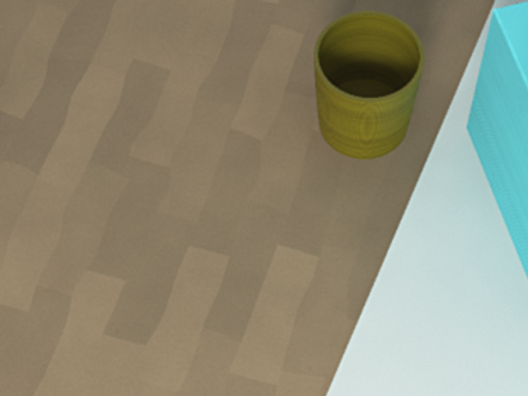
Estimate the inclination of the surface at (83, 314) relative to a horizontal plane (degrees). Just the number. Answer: 0
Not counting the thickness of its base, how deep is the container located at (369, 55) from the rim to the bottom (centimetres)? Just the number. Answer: 3.4
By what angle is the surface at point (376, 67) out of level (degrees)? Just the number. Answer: 86
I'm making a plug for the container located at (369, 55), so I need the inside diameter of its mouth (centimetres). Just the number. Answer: 3.2
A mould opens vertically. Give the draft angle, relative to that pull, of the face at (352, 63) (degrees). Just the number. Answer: 3
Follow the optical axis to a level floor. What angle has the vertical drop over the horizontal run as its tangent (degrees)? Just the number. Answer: 61
